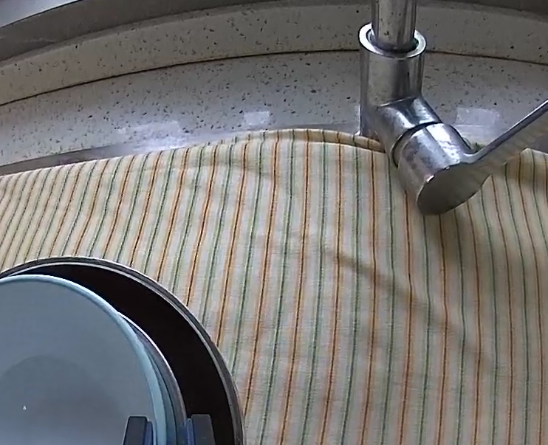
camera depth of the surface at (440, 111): 0.33 m.
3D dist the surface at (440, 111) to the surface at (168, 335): 0.28 m.
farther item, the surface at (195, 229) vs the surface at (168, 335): The surface at (195, 229).
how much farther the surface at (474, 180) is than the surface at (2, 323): 0.09 m.
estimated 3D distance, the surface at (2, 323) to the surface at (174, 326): 0.06 m.
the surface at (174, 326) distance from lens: 0.14 m.
